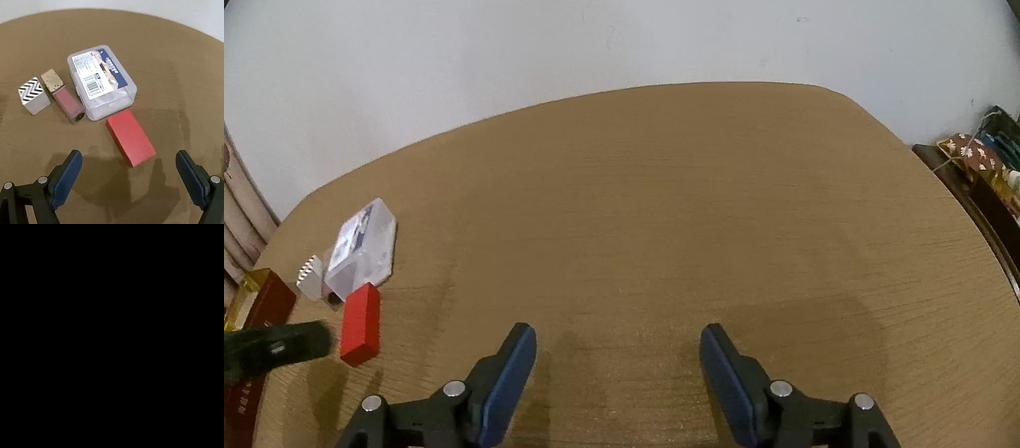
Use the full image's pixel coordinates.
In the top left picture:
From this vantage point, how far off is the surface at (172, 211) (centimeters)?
12.6 centimeters
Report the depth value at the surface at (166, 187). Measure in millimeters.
141 millimeters
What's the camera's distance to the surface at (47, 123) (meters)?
0.164 meters
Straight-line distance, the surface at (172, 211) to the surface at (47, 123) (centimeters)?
19.6 centimeters
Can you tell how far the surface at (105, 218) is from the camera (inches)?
4.8 inches
